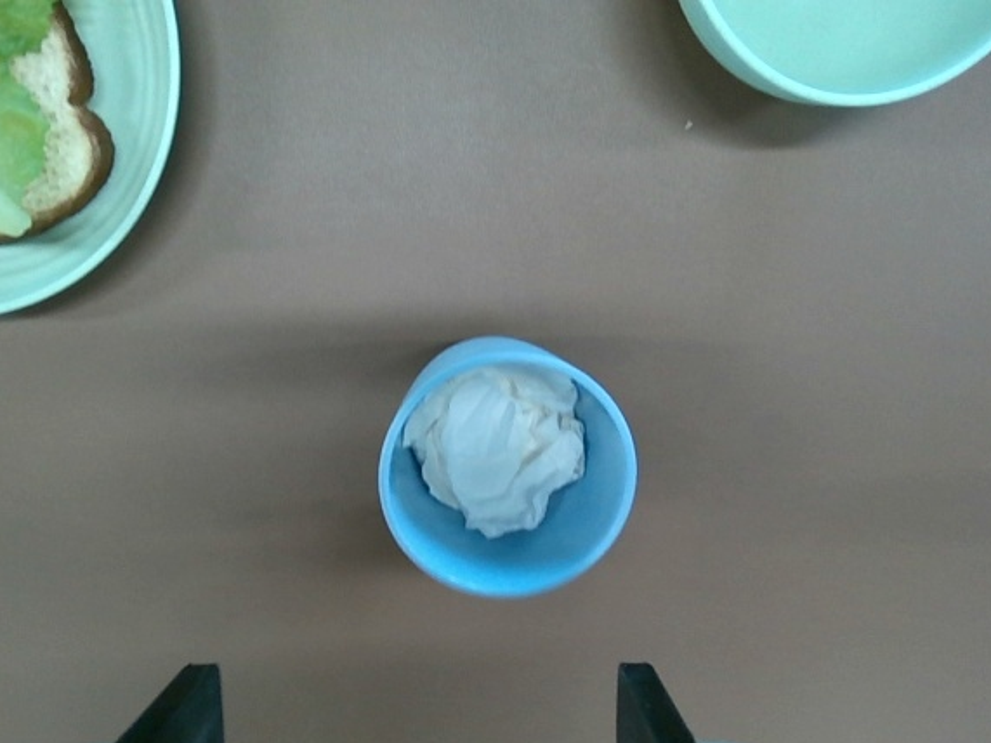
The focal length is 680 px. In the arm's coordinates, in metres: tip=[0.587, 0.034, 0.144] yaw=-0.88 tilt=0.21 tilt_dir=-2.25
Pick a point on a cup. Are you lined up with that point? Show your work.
Cup: pixel (525, 563)
Spot straight below the gripper: (424, 563)
Error right in the picture ≈ 0.035 m
Error up in the picture ≈ -0.008 m
Picture right, in the arm's axes = (cos(yaw), sin(yaw)) = (cos(-0.88), sin(-0.88)) = (0.637, -0.771)
Picture up, in the arm's axes = (-sin(yaw), cos(yaw)) = (0.771, 0.637)
Move = error right × picture right + error up × picture up = 0.035 × (0.637, -0.771) + (-0.008) × (0.771, 0.637) = (0.016, -0.032) m
Goal = tip + move = (0.587, 0.034) + (0.016, -0.032) = (0.603, 0.002) m
Length of the move = √(0.016² + (-0.032)²) = 0.036 m
Lined up (within 0.02 m)? 0.036 ≥ 0.02, so no
